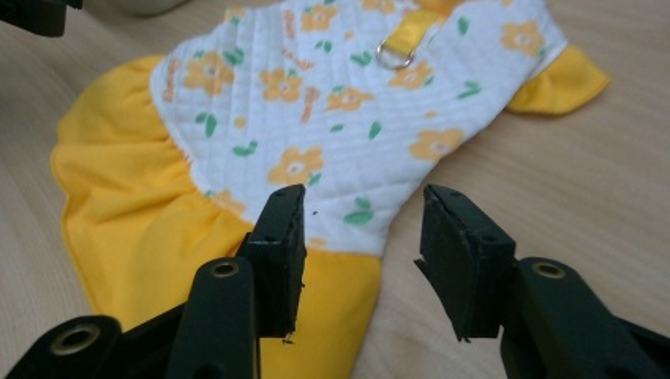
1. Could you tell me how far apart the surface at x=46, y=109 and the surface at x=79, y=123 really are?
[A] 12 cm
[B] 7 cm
B
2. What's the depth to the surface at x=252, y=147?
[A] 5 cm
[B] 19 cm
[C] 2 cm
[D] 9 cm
B
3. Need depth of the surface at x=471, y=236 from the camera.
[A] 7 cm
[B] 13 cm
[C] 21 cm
A
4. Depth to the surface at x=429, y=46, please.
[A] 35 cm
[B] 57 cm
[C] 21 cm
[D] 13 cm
C
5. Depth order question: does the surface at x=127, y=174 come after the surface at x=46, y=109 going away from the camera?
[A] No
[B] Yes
A
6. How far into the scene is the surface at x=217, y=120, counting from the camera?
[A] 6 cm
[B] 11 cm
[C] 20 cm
C
